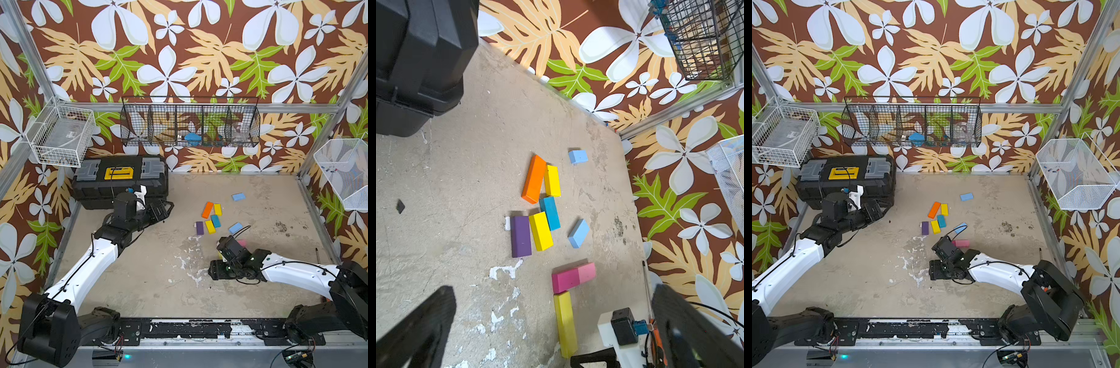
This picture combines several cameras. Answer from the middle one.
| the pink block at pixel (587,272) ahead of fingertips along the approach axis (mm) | 239 |
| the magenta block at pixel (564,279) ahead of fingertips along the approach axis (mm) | 198 |
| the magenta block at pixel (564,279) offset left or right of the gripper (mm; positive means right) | 13 |
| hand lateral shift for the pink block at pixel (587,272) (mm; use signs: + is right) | 61 |
